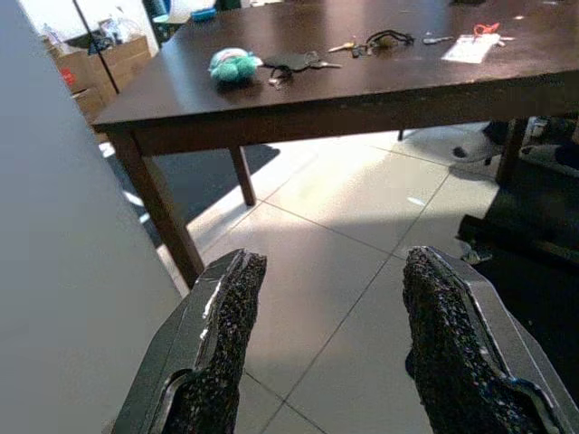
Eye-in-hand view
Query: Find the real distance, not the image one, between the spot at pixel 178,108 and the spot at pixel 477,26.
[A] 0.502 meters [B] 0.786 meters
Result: A
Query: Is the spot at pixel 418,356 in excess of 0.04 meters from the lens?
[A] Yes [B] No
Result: A
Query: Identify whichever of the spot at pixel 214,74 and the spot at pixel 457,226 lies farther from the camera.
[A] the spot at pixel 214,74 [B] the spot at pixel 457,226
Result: B
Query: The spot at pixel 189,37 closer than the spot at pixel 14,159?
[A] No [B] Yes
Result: A
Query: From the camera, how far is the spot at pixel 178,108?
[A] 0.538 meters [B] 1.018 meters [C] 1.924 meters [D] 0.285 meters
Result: A
